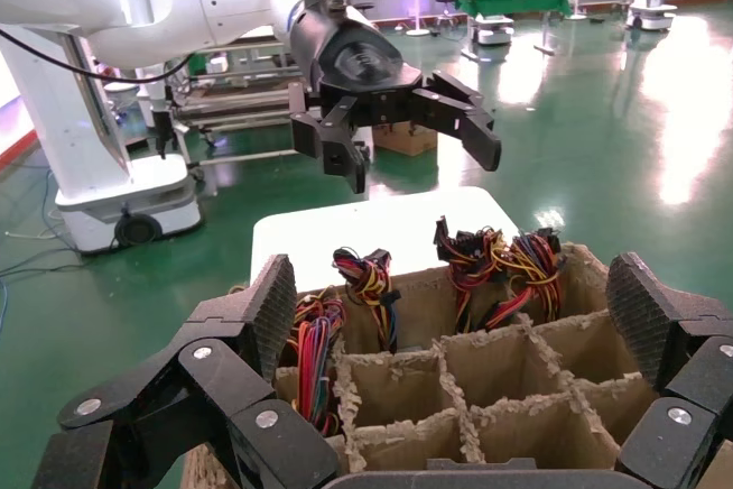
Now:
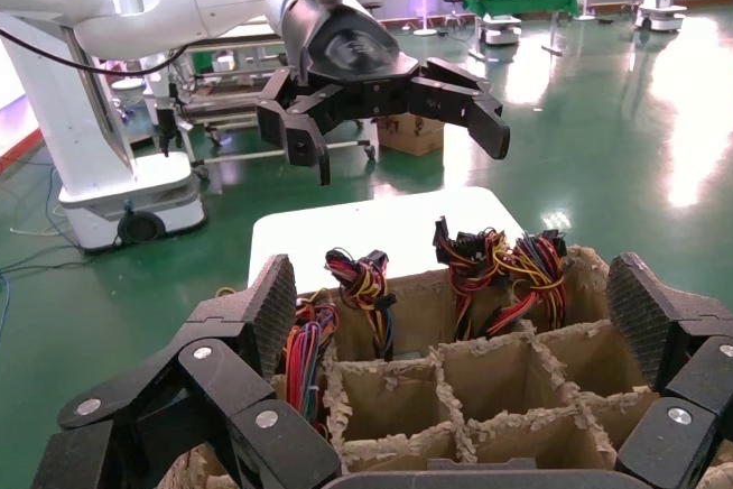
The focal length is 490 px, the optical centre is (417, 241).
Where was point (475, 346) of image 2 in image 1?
[476, 338]
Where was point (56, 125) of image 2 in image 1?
[52, 128]
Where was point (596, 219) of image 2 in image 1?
[589, 216]
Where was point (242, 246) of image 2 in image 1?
[240, 247]
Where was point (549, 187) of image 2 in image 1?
[543, 186]
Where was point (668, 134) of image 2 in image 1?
[659, 132]
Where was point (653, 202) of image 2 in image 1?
[645, 200]
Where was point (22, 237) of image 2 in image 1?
[18, 240]
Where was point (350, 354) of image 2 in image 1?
[356, 348]
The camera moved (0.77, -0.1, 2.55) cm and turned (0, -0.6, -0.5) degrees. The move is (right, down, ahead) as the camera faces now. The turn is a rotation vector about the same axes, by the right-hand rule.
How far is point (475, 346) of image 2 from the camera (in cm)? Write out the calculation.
Same point in image 1: (476, 338)
Lens distortion: small
Without the rotation = (476, 338) rotated by (0, 0.6, 0.5) degrees = (480, 339)
Shift in y = 339 - 346 = -7 px, too small to triangulate
Depth by eye ≈ 43.5 cm
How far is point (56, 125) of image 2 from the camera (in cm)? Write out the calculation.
Same point in image 1: (52, 128)
Lens distortion: small
Without the rotation = (52, 128) rotated by (0, 0.6, 0.5) degrees = (61, 126)
Shift in x = 61 - 56 = 5 px, too small to triangulate
Depth by eye ≈ 224.5 cm
